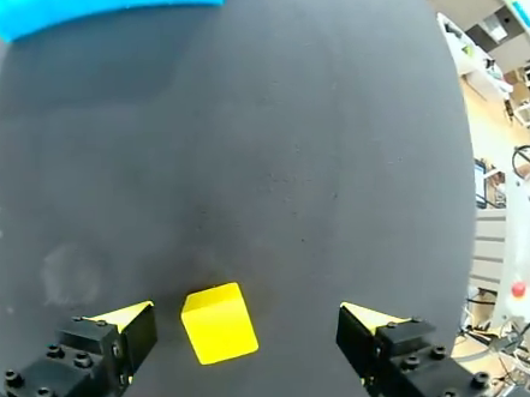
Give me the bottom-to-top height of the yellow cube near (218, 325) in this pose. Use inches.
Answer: It stands 1.2 inches high.
